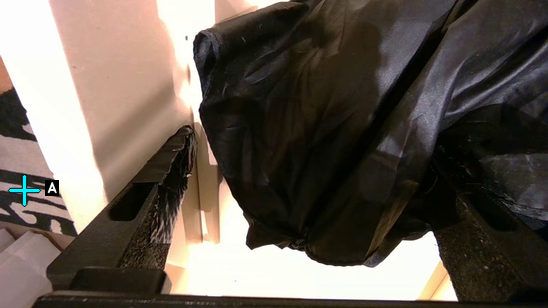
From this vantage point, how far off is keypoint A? 772 mm.
